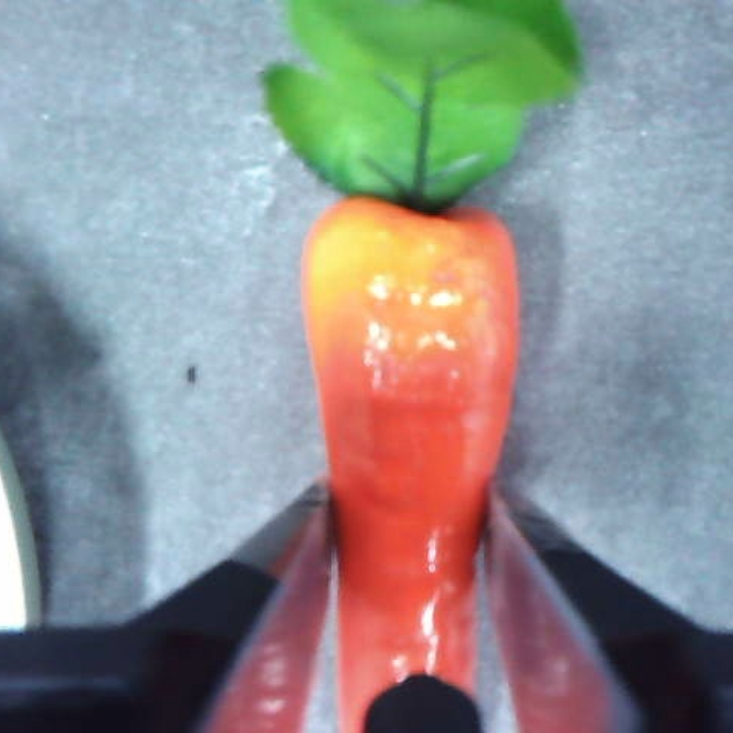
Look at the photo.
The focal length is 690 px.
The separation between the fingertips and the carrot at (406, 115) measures 7.2 cm.
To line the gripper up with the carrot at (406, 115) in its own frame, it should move 0.1 cm to the left and 6.9 cm up.
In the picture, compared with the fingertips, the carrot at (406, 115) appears higher.
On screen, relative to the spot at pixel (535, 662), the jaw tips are higher.
